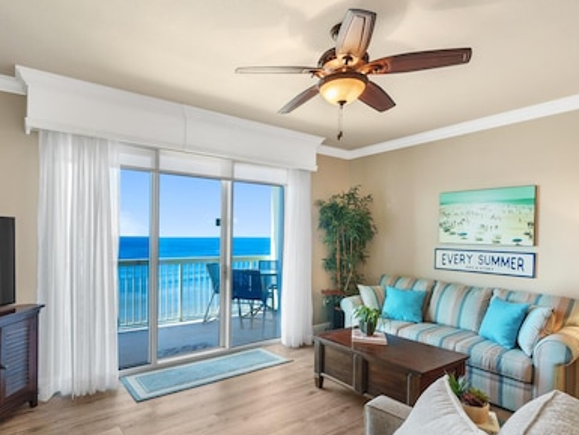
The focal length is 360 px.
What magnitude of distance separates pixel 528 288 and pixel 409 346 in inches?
60.4

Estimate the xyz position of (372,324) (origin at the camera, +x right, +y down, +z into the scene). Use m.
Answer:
(0.70, 0.95, 3.17)

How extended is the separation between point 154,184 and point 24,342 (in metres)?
1.77

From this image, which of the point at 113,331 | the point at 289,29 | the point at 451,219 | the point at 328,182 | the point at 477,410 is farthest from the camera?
the point at 328,182

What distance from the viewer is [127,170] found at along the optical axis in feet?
11.3

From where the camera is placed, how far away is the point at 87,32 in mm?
2294

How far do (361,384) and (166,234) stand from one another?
2.35 metres

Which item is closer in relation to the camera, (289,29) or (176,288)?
(289,29)

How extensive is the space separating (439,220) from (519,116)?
122cm

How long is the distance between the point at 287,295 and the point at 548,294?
8.47 ft

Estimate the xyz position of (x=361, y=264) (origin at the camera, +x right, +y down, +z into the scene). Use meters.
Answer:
(0.97, 0.69, 5.17)

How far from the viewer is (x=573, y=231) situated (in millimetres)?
3532

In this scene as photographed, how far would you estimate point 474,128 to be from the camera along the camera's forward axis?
420 centimetres

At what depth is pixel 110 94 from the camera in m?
3.09

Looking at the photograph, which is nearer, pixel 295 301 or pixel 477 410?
pixel 477 410

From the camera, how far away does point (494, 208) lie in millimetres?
3979

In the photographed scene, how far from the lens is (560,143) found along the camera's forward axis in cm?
367

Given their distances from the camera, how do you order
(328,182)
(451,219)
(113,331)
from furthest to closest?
(328,182) → (451,219) → (113,331)

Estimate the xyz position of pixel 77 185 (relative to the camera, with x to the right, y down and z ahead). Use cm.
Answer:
(-180, -25, 295)

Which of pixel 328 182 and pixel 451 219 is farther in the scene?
pixel 328 182

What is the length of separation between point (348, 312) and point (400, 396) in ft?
5.28

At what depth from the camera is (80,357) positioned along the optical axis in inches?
111

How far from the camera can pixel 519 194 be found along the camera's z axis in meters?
3.82
